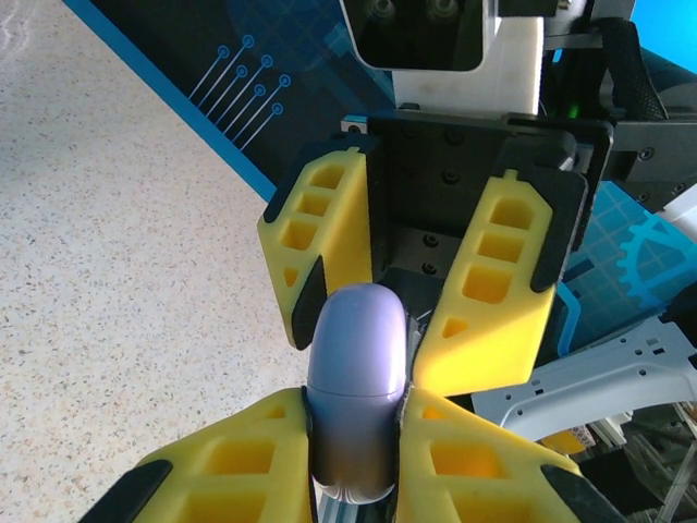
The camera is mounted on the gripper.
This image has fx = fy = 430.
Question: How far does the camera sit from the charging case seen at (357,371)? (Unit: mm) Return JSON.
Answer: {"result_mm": 80}

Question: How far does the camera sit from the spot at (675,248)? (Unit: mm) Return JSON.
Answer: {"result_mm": 629}

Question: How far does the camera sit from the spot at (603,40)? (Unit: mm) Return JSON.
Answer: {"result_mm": 181}

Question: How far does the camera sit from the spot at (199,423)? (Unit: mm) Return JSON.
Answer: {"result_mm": 374}

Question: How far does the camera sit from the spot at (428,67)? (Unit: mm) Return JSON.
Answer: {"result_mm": 134}

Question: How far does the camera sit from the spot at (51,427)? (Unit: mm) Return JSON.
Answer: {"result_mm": 293}

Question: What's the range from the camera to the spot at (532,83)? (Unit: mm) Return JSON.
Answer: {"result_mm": 137}

